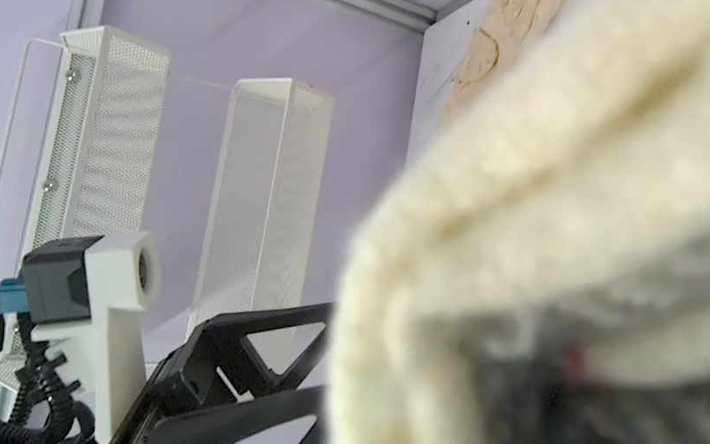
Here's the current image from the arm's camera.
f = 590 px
Question: If I'm looking through this camera, how far away is pixel (94, 216)? Tell me briefly.
Answer: Close to 64.8cm.

Question: Which sits further from the lens, pixel (103, 128) or pixel (25, 288)? Tell me briefly.
Answer: pixel (103, 128)

Question: distance from pixel (58, 183) to pixel (25, 288)? Tell me briefly.
Answer: Roughly 46.0cm in a straight line.

Question: Camera-to-pixel (58, 183) range? Answer in a sentence.
Answer: I'd say 74.1cm.

Question: What's the camera's distance to pixel (307, 108)? Tell me briefly.
Answer: Estimated at 68.2cm.

Question: Which is further into the scene, pixel (52, 261) or pixel (247, 94)? Answer in a sentence.
Answer: Pixel (247, 94) is further.

